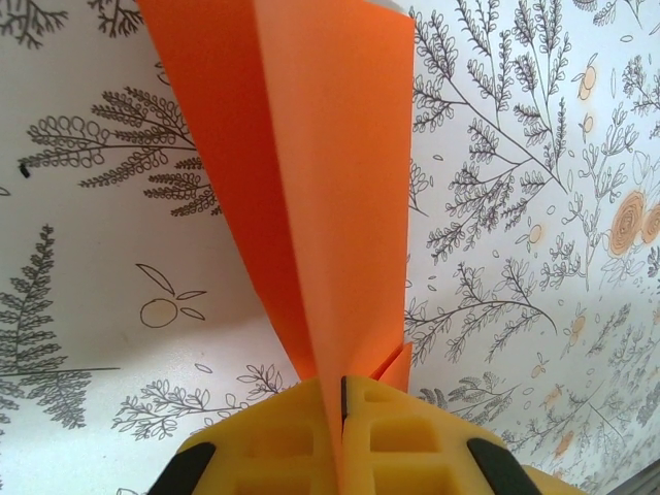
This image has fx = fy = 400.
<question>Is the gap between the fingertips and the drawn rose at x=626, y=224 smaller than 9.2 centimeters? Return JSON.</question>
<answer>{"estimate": false}</answer>
